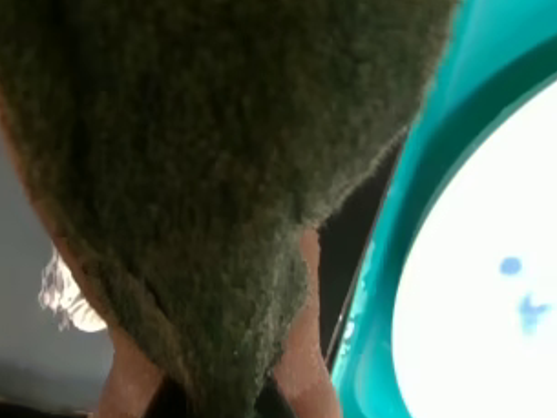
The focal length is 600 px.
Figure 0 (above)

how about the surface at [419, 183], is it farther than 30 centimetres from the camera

no

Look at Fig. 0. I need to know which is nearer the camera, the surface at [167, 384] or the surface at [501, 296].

the surface at [167, 384]

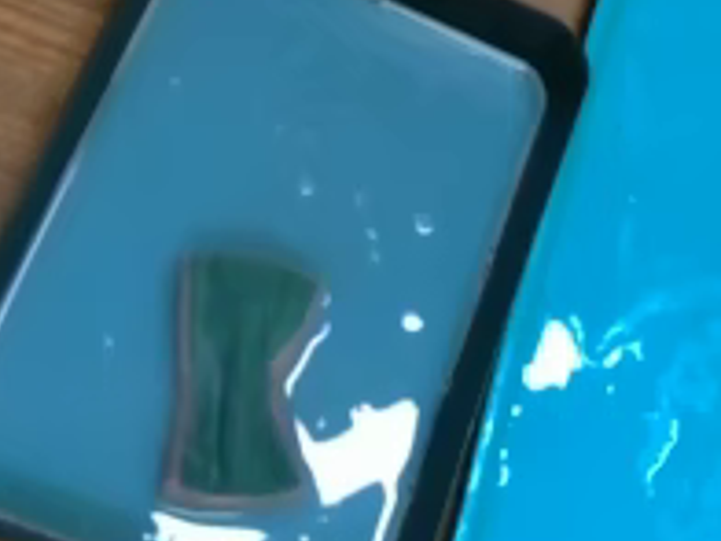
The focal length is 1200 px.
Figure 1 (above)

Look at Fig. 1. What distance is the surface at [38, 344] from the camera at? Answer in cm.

46.2 centimetres

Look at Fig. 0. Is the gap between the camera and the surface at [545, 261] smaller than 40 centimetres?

yes

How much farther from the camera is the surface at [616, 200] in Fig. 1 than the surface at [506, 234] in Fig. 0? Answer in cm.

32.3 centimetres

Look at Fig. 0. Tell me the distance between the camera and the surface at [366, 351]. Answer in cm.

22.0 centimetres

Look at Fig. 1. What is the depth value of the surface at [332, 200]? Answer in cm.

49.3 centimetres

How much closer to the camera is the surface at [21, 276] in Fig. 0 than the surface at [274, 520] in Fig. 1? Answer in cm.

27.2 centimetres

